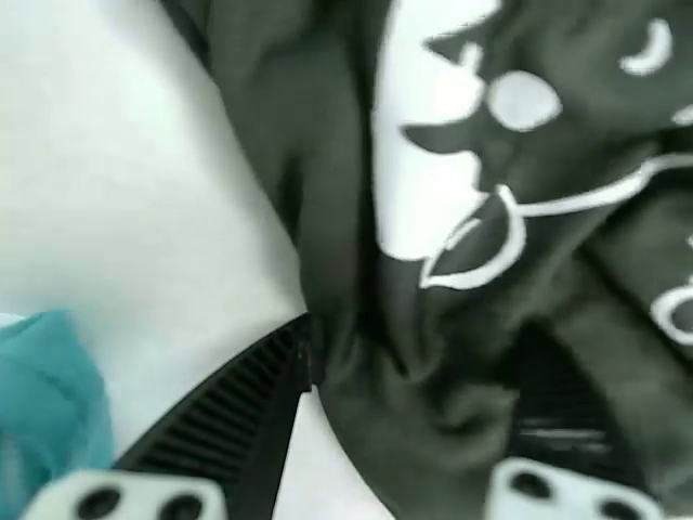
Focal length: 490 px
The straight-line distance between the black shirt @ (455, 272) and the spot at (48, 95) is 0.098 meters.
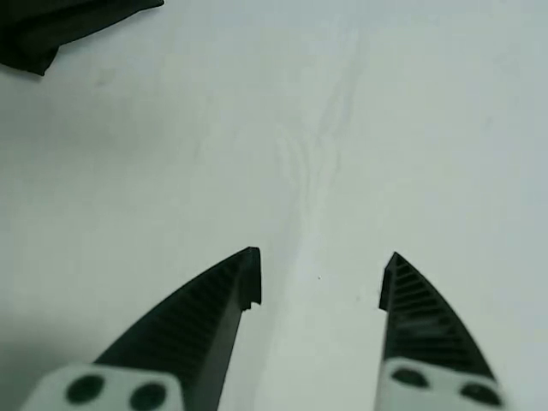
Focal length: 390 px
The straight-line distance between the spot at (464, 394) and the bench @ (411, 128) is 0.233 meters.
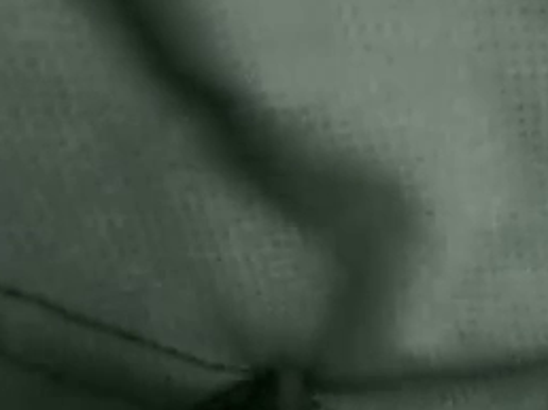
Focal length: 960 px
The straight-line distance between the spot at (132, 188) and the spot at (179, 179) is 0.005 meters.
